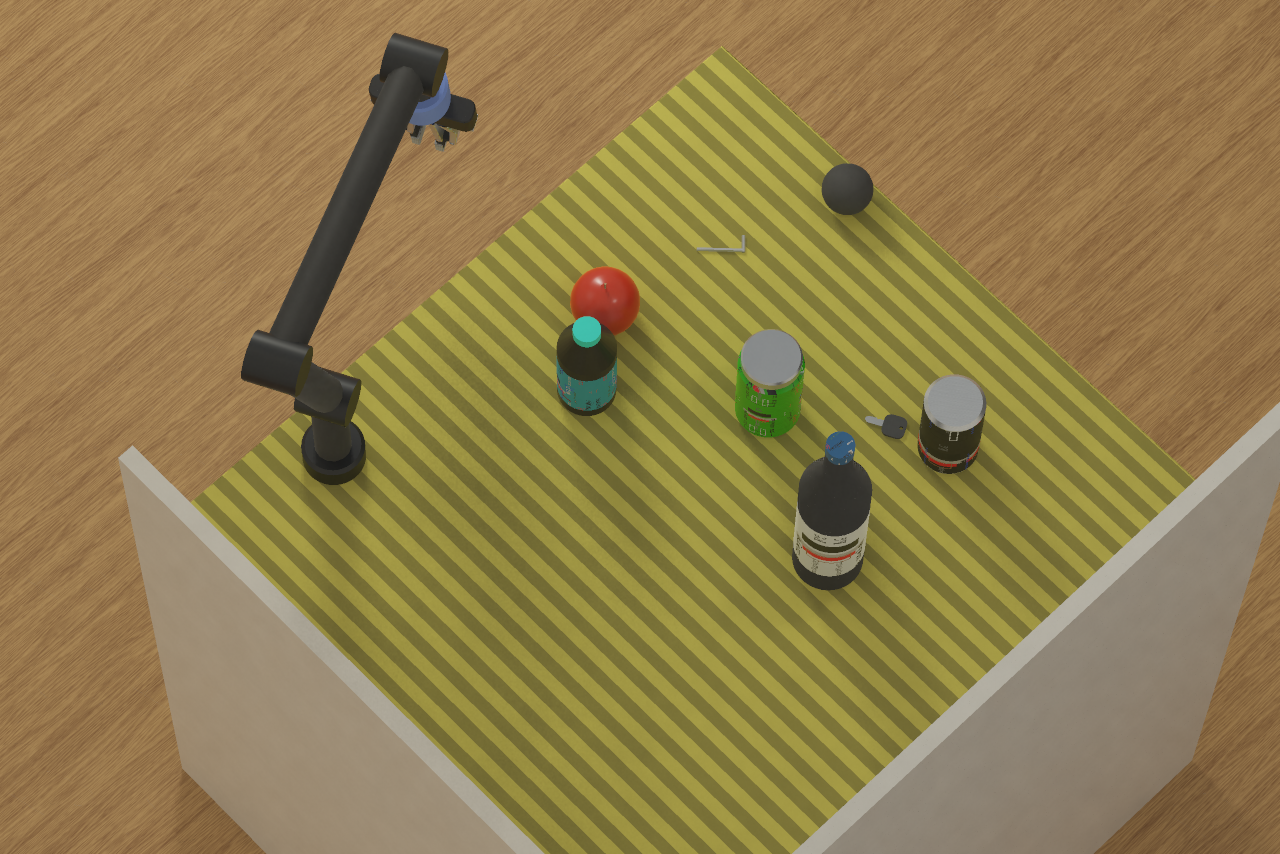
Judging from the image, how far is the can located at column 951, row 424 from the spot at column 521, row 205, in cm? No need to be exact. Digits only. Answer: 117
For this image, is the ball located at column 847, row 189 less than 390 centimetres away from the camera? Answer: no
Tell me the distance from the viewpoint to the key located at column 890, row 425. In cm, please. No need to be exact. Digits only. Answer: 559
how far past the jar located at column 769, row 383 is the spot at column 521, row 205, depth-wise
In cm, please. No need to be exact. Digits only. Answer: 103
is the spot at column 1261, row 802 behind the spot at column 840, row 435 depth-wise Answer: yes
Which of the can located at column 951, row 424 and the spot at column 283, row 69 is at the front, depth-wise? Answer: can located at column 951, row 424
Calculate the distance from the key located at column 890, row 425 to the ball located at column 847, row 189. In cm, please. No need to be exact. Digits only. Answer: 27
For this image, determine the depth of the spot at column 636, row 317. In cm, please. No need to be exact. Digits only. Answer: 561
